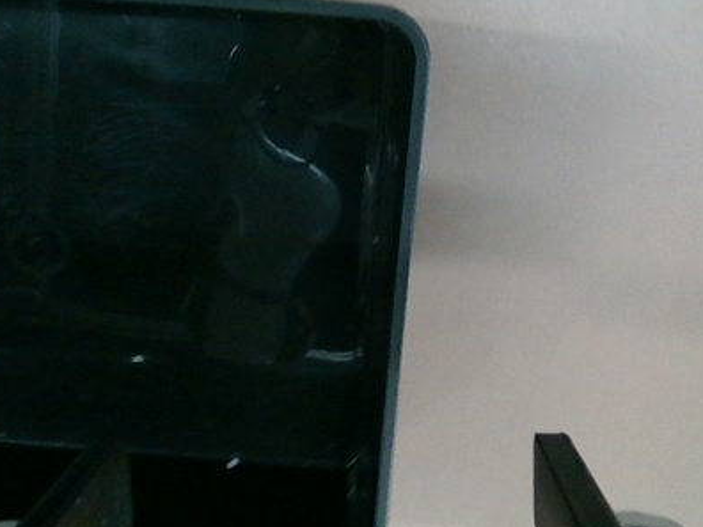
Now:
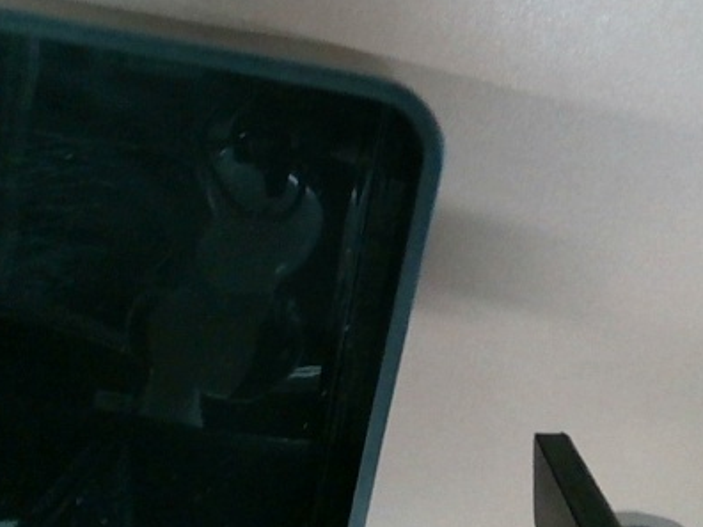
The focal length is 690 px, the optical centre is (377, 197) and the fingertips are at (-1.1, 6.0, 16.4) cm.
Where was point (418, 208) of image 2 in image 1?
[412, 129]
